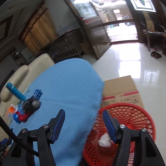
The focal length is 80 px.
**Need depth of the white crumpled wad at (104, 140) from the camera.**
Looks like 245 mm.

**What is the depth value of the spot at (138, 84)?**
Somewhere near 852 mm.

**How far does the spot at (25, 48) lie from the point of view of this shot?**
The spot at (25, 48) sits about 3291 mm away.

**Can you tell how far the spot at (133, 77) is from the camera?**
Roughly 971 mm.

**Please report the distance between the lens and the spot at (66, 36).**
About 1761 mm.

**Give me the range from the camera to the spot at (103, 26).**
1726 mm or so.

